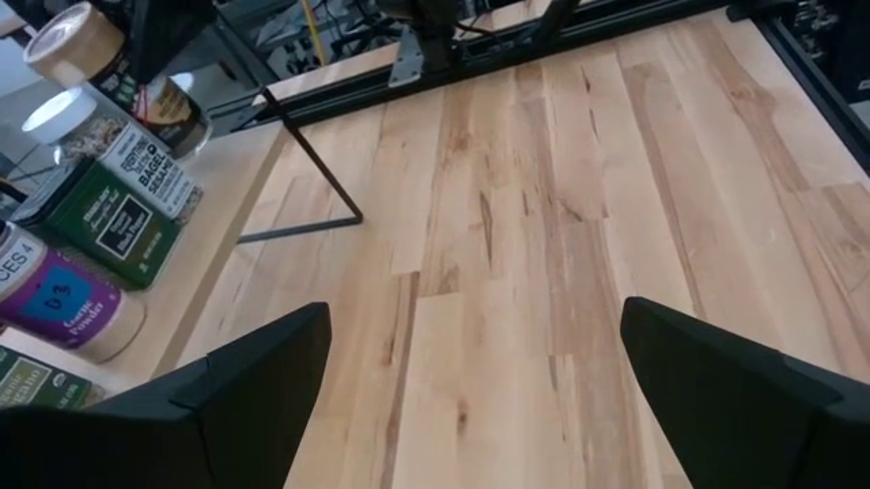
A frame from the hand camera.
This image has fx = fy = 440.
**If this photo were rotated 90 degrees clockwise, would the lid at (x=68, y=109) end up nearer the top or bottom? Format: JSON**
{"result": "top"}

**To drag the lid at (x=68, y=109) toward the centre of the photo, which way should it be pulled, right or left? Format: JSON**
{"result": "right"}

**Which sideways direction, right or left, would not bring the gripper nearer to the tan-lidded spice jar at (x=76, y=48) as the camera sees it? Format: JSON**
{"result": "right"}

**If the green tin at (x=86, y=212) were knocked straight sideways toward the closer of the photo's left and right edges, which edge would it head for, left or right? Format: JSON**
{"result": "left"}

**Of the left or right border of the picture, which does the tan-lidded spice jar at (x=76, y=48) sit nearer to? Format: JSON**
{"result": "left"}

